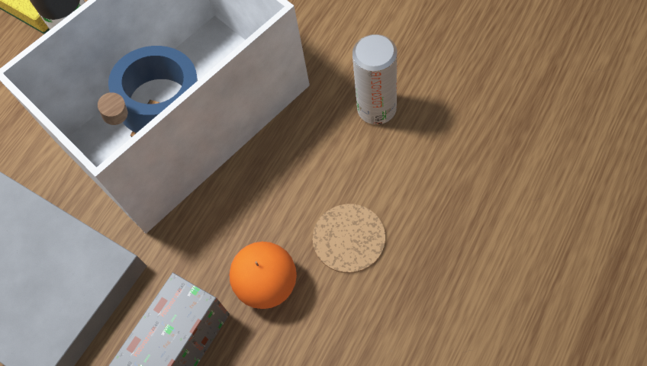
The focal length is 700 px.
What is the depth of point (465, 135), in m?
0.920
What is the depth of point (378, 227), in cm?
87.2
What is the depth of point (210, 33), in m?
1.026
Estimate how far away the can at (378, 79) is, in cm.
85.4
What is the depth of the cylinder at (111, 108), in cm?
83.5
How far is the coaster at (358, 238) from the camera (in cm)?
87.7
